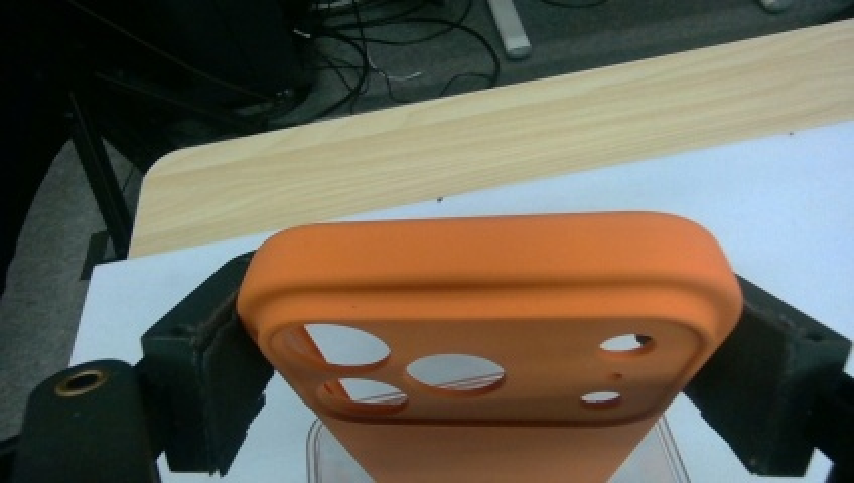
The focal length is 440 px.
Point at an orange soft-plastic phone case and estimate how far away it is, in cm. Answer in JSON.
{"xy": [526, 294], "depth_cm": 5.9}
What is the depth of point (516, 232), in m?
0.06
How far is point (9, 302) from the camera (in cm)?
107.8
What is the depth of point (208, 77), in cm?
112.4
